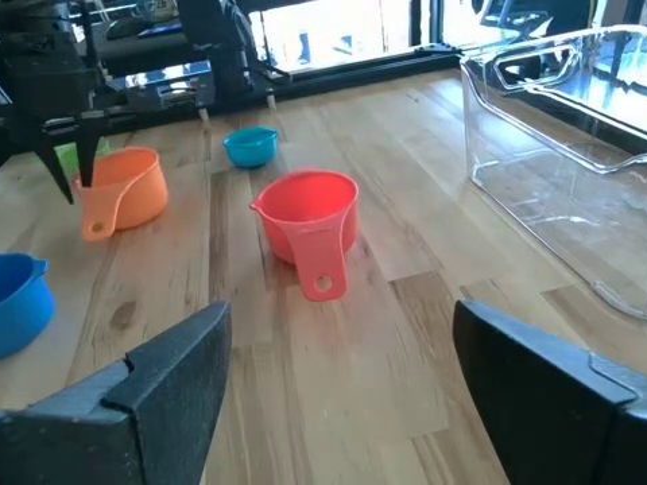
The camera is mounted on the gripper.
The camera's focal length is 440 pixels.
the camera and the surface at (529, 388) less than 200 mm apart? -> yes
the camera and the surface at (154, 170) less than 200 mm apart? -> no
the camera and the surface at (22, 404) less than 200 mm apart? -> no
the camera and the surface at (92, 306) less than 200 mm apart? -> no
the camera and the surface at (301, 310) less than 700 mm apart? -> yes
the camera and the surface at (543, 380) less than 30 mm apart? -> no
